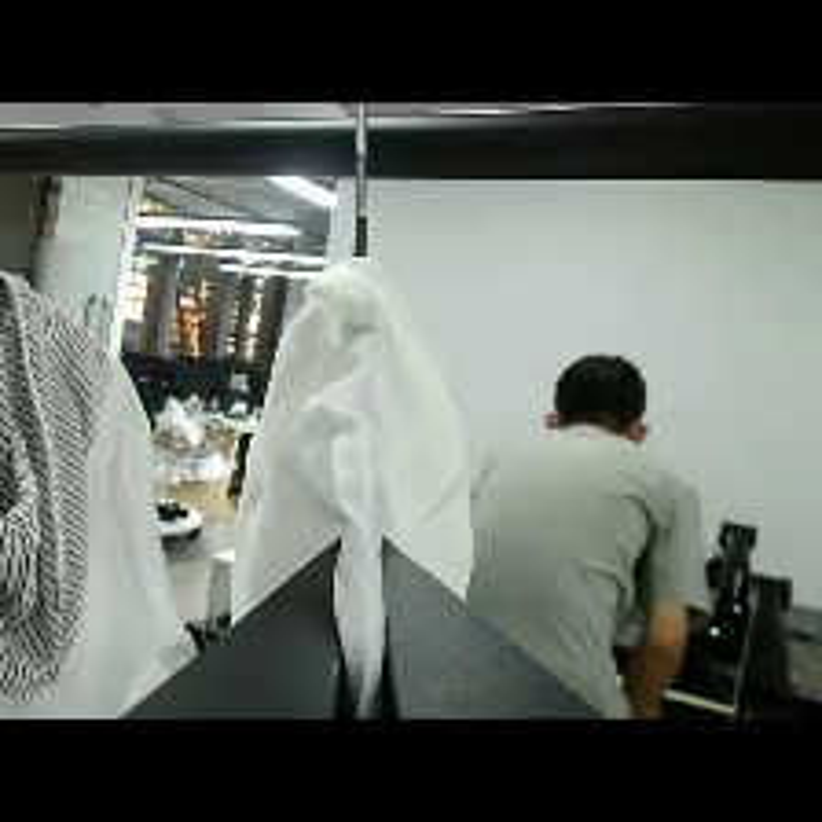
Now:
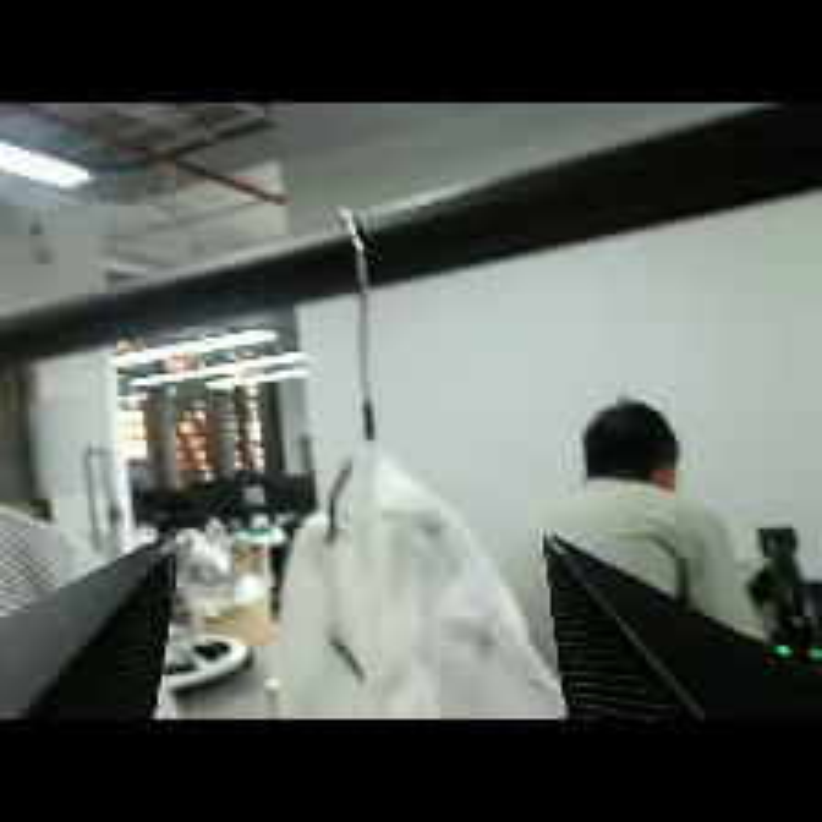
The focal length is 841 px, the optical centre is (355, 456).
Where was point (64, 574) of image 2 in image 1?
[99, 390]
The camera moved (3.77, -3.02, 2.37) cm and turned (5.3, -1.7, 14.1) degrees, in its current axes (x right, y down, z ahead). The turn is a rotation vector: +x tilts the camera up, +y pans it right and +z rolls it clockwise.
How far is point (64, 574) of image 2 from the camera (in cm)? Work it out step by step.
Match in image 1: (99, 390)
Lens distortion: small
Without the rotation = (99, 390) rotated by (-5.3, 1.7, -14.1) degrees = (127, 528)
Disparity in x = 127 − 64 = 63 px
Pixels from centre = 127 − 355 = -228 px
Depth = (focal length × move right − pixels from centre × move ahead) ÷ disparity = (841 × 3.77 − (-228) × 2.37) ÷ 63 = (3170.57 − (-540.36)) ÷ 63 = 3710.93 ÷ 63 = 58.9 cm
